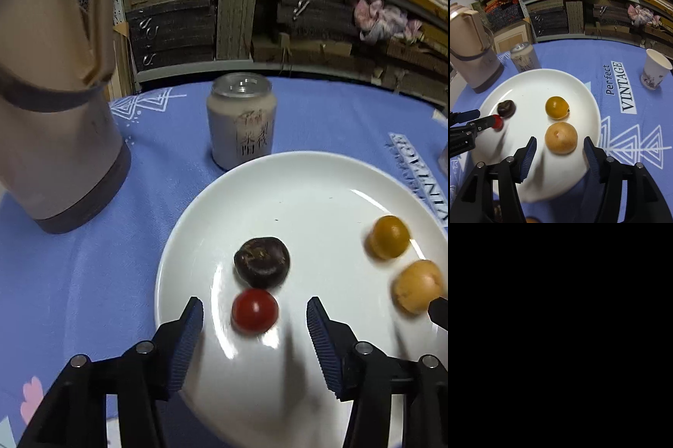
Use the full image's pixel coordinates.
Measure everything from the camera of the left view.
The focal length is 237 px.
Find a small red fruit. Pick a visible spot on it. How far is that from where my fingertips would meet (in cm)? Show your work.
Where the fingertips would meet: at (255, 304), depth ≈ 13.1 cm
Small red fruit: at (254, 310), depth ≈ 14.2 cm
Forward = object depth - fingertip depth = 14.2 - 13.1 = 1.1 cm
Right of the fingertips ≈ 0.0 cm
Down from the fingertips ≈ 0.7 cm
Total distance = √(forward² + right² + down²) = √(1.1² + 0.0² + 0.7²) = 1.3 cm
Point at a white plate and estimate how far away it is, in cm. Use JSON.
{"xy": [316, 187], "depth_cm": 21.5}
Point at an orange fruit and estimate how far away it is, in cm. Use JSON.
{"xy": [387, 237], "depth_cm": 16.9}
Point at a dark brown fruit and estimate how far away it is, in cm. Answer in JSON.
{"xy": [262, 262], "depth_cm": 16.0}
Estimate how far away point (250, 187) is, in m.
0.200
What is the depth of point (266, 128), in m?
0.198
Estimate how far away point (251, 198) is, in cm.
20.1
